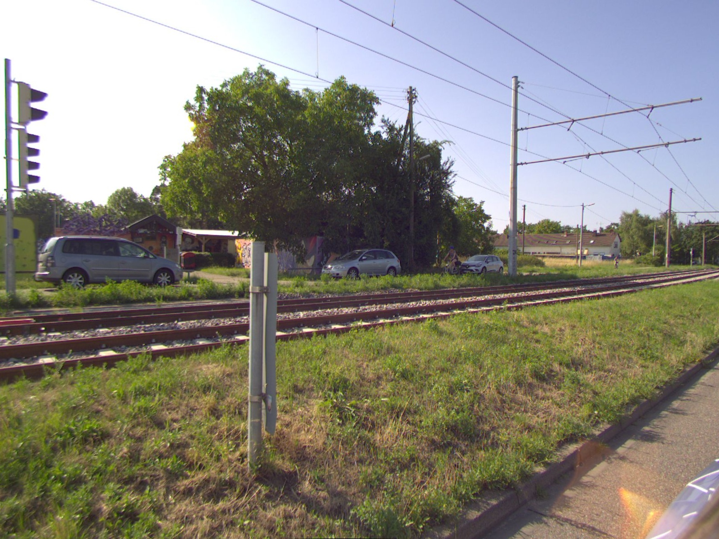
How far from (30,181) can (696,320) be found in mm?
14558

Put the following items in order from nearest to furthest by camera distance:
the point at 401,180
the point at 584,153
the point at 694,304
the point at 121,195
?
1. the point at 694,304
2. the point at 584,153
3. the point at 401,180
4. the point at 121,195

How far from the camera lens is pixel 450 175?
100 ft

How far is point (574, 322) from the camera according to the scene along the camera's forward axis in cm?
745

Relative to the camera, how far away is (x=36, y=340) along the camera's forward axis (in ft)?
19.8

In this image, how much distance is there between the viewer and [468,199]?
179 ft

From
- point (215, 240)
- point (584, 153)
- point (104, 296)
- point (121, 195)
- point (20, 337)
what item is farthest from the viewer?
point (121, 195)

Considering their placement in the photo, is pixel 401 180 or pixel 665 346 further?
pixel 401 180

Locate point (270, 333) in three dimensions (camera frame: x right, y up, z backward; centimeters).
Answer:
(-146, -101, -725)

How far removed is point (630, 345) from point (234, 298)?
8.64 m

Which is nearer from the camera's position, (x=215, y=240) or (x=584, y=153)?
(x=584, y=153)

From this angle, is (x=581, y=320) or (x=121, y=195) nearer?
(x=581, y=320)

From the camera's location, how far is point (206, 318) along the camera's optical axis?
27.6ft

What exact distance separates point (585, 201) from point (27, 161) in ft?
193

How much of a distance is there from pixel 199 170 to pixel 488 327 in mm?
23331

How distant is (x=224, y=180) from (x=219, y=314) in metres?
18.1

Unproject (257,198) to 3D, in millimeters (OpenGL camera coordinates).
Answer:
(-6168, 4122, -26603)

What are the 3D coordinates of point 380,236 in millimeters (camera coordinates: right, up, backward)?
(1439, 2165, -30590)

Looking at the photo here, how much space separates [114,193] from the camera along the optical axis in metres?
57.8

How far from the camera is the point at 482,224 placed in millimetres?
54008

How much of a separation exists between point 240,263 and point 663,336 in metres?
34.2

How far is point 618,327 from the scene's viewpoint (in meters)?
7.77

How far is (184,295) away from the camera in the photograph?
35.9 ft
